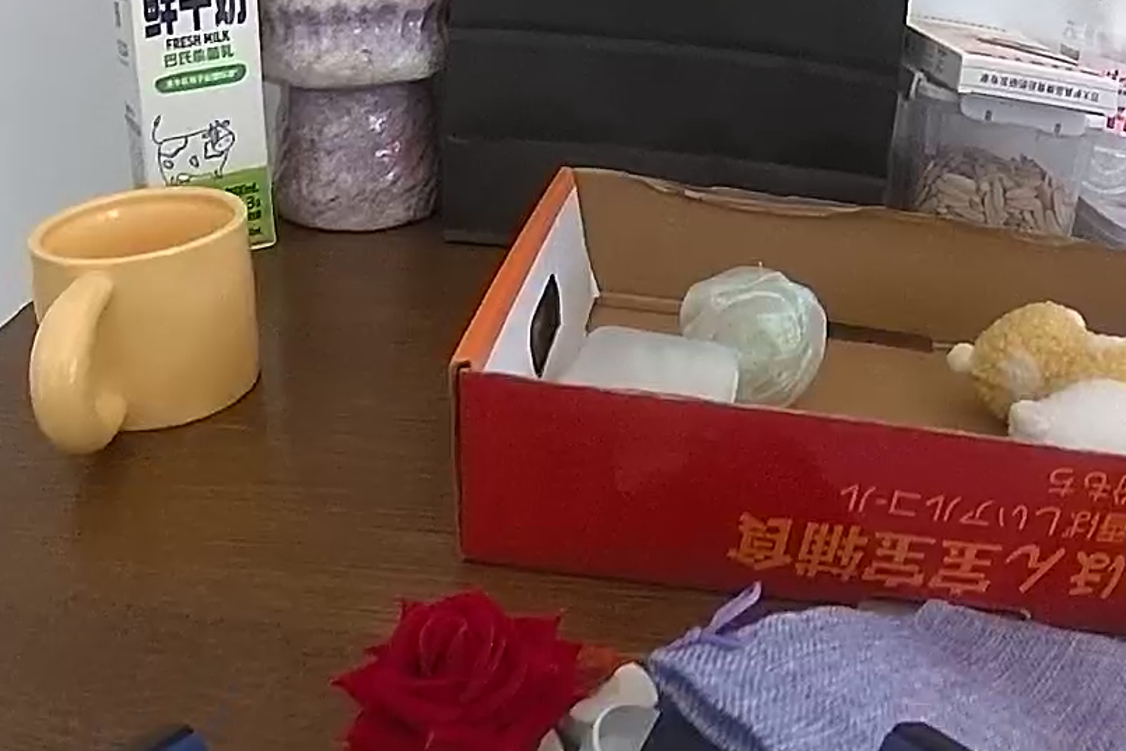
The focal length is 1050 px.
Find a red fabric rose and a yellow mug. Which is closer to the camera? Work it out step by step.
Red fabric rose: pixel (467, 687), depth ≈ 23.8 cm
Yellow mug: pixel (141, 283), depth ≈ 37.5 cm
Compare the depths: 23.8 < 37.5
Closer to the camera: red fabric rose
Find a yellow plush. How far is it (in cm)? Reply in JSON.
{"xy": [1074, 390], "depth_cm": 36.4}
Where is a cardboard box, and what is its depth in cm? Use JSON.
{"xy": [887, 484], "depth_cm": 29.8}
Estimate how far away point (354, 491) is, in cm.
38.0
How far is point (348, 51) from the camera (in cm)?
54.9
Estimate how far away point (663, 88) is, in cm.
55.6
